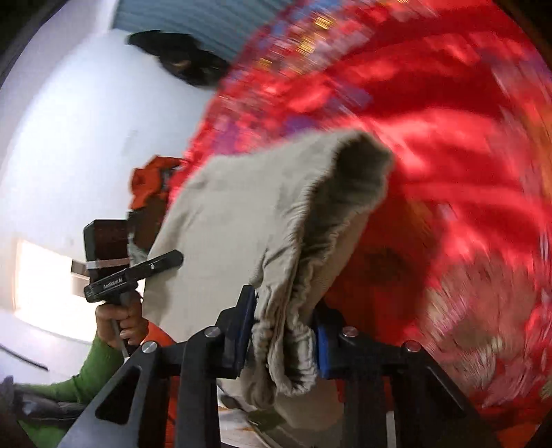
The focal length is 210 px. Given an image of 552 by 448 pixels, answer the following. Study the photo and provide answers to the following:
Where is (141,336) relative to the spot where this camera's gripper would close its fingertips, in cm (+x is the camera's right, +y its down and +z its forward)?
(-17.9, 9.0, 8.5)

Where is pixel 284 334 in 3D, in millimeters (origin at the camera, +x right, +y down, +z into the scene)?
(3, 42, 87)

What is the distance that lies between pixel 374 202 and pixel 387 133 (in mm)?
121

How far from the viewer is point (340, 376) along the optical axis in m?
0.062

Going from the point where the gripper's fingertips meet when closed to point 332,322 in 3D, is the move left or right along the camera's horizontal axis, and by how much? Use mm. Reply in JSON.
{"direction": "right", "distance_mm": 22}

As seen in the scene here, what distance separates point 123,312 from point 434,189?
347 millimetres

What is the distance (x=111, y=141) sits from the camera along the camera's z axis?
4.726 feet

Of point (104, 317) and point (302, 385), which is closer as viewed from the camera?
point (302, 385)

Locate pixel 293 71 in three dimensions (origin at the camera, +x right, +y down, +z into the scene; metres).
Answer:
(0.033, -0.345, 0.338)

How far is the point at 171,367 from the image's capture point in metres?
0.063

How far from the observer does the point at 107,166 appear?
1.469 m

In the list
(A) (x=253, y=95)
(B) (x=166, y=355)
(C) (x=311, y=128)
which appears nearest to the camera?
(B) (x=166, y=355)

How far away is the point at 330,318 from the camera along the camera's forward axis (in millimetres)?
87

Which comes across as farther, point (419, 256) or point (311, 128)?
point (311, 128)

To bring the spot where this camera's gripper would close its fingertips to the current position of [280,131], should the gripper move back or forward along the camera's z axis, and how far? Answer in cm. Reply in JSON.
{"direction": "forward", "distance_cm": 18.2}

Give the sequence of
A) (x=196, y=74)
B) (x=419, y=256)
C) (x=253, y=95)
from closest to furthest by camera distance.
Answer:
(x=419, y=256) < (x=253, y=95) < (x=196, y=74)

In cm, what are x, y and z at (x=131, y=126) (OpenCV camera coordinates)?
(-146.7, -112.9, 154.7)

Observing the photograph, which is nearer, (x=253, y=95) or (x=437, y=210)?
(x=437, y=210)

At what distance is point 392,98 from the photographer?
0.170 m

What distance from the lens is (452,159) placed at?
0.117 meters

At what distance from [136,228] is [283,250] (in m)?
1.924

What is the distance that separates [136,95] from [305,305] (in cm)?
256.7

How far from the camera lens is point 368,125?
0.190m

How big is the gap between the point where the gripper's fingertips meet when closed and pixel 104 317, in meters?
0.239

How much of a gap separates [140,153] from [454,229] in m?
2.301

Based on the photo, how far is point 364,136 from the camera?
0.103 metres
